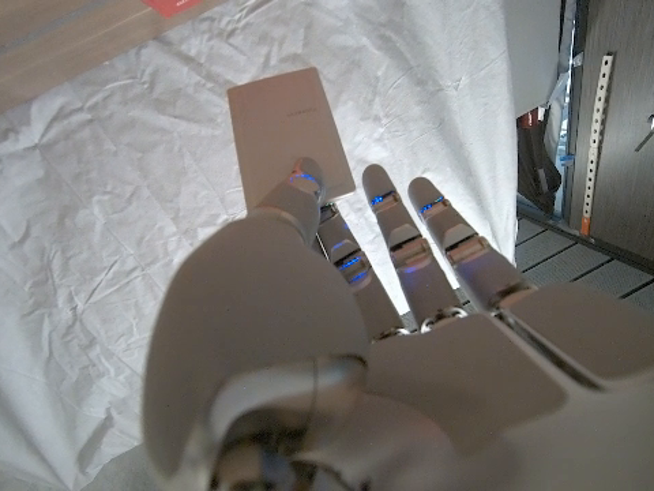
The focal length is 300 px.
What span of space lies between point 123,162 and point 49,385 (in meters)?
0.602

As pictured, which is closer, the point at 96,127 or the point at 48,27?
the point at 48,27

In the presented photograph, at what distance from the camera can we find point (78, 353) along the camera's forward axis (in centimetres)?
73.1

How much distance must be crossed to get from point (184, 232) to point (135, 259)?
0.128m

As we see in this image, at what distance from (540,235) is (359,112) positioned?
1806 mm

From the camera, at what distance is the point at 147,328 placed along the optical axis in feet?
2.481

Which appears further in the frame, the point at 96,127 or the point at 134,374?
the point at 134,374

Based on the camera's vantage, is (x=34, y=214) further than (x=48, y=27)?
Yes

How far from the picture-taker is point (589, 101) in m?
1.583

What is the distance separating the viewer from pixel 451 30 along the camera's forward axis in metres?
0.675

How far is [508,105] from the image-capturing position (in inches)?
30.28

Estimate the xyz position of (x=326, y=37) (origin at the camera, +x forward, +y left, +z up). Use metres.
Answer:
(0.622, 0.003, 0.380)

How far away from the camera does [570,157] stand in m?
1.781

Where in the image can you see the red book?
(183, 6)

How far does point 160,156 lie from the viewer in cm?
61.8

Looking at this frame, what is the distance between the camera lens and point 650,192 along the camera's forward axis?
1464 millimetres

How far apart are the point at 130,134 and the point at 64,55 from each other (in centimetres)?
18.4

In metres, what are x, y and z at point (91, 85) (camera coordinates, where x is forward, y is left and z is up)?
(0.547, 0.433, 0.269)
